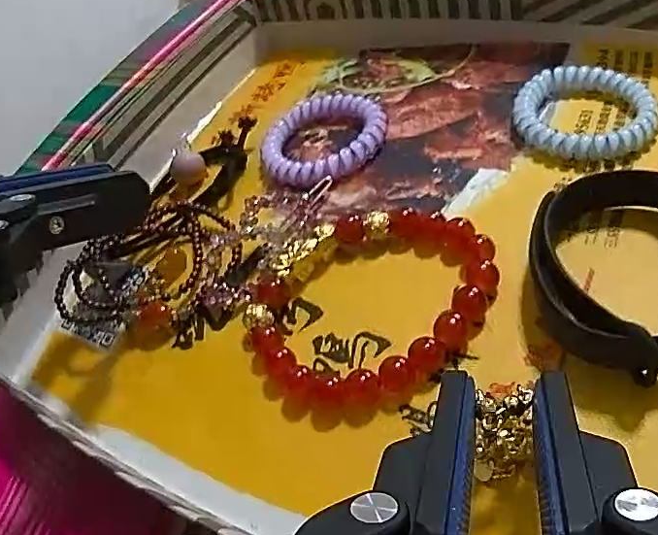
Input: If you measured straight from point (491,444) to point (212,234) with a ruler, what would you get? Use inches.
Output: 5.3 in
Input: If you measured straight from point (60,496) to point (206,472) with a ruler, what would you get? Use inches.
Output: 2.5 in
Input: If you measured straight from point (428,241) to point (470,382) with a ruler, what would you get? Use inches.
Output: 3.0 in
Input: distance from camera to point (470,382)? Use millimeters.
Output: 116 mm
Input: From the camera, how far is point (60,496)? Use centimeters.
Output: 17.9 cm
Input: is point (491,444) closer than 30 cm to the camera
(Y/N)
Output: Y
